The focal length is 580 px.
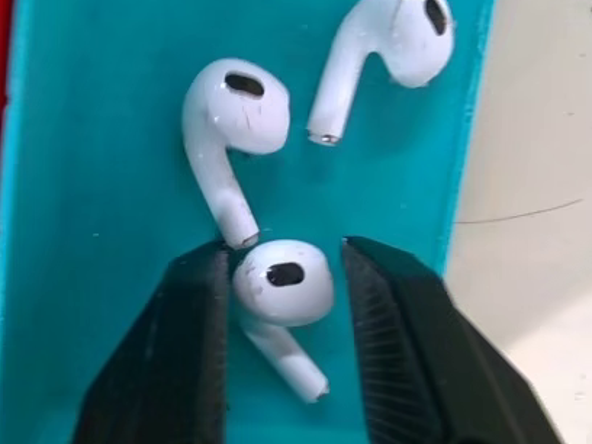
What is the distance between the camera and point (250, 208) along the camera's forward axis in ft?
0.375

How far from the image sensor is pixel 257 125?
3.92 inches

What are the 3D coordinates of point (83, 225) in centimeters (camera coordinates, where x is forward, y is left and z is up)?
(10.9, 4.2, -0.1)

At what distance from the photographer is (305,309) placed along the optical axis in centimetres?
10.0

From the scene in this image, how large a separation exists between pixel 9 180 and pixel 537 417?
76 millimetres

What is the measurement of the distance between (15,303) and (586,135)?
125mm

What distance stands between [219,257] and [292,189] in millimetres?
33

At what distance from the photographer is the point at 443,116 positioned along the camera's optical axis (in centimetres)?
11.9

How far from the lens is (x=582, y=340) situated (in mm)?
144

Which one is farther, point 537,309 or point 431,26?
point 537,309

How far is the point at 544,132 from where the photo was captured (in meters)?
0.131

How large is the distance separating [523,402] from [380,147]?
0.202 feet

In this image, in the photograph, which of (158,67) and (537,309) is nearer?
(158,67)

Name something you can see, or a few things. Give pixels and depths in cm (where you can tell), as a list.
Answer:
- earbud (282, 296): 9.9 cm
- teal tray (87, 153)

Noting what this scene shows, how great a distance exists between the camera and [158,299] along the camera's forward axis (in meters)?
0.074

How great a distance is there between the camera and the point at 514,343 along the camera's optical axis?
14.0cm

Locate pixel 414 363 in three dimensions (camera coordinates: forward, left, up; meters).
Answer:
(0.067, -0.014, -0.016)

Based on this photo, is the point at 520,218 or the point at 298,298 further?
the point at 520,218
